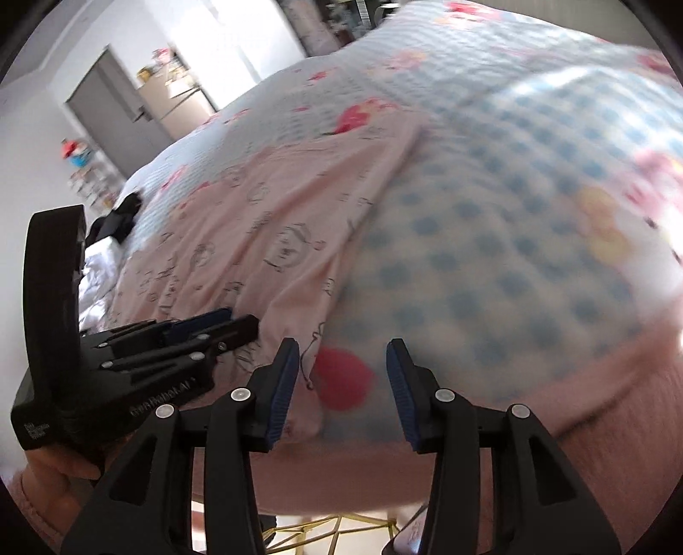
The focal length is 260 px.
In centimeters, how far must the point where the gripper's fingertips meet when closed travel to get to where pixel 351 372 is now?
1.3

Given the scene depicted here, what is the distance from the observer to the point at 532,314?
0.332 feet

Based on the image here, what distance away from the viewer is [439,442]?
60 millimetres

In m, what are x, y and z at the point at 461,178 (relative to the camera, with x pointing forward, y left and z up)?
(0.167, -0.088, 0.073)

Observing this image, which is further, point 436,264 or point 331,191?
point 331,191

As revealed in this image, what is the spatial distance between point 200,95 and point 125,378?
2.238 metres

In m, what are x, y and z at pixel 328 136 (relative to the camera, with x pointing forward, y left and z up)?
(0.322, 0.016, 0.193)

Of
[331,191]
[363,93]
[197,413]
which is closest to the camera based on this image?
[197,413]

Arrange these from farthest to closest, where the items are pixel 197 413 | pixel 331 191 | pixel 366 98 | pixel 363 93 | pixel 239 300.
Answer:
pixel 363 93 → pixel 366 98 → pixel 331 191 → pixel 239 300 → pixel 197 413

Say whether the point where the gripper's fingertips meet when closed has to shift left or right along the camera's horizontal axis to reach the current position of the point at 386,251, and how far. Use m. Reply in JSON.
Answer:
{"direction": "right", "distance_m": 0.027}

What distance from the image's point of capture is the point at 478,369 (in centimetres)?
10.3

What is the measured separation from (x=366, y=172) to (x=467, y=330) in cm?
16.6

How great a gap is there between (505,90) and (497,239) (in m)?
0.189

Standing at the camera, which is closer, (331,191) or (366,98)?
(331,191)

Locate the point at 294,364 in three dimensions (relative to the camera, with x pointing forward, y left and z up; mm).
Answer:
(102, 18, -35)

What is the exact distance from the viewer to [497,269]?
0.402ft

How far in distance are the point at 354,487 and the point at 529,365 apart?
101mm

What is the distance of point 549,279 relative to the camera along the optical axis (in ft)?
0.340

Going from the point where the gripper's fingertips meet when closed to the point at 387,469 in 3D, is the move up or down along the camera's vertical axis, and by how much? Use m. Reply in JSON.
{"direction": "down", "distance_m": 0.053}

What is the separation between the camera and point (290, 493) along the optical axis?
11.0 cm

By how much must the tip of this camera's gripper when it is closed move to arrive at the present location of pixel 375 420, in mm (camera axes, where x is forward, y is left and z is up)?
(-17, -16, -32)

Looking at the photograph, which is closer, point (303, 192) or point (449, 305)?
point (449, 305)

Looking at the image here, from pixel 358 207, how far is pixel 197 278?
16.4 centimetres

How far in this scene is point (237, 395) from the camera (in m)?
0.073

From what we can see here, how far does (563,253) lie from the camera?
0.104m

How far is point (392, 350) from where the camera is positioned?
10.6cm

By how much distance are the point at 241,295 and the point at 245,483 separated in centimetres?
16.0
